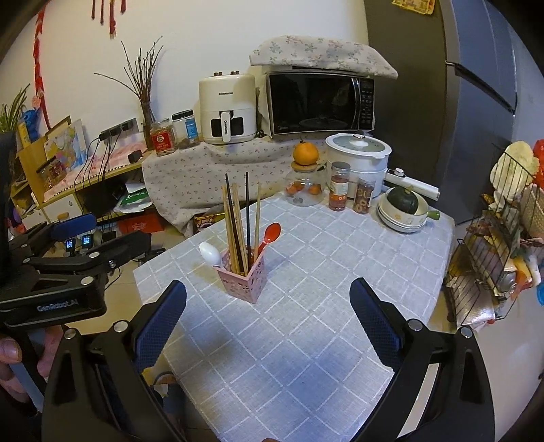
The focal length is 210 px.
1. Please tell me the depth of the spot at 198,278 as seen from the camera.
About 48.0 cm.
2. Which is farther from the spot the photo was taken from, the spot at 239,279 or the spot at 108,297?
The spot at 108,297.
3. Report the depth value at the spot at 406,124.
About 72.8 cm.
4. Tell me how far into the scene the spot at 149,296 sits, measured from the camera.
About 43.9 cm.
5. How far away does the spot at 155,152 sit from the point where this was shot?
About 80.9 cm.
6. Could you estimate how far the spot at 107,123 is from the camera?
About 80.1 cm.
